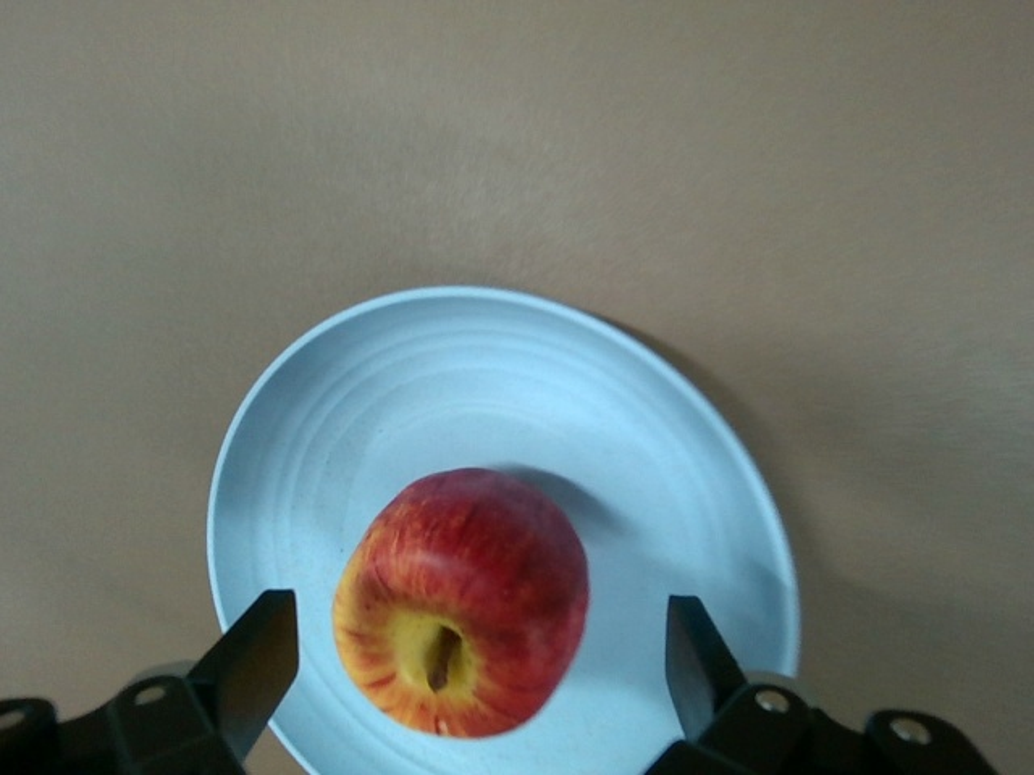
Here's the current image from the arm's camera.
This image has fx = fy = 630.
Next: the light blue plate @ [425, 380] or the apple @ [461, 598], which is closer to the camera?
the apple
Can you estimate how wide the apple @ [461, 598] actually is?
around 6.5 centimeters
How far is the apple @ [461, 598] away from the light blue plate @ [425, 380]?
around 8.1 centimeters
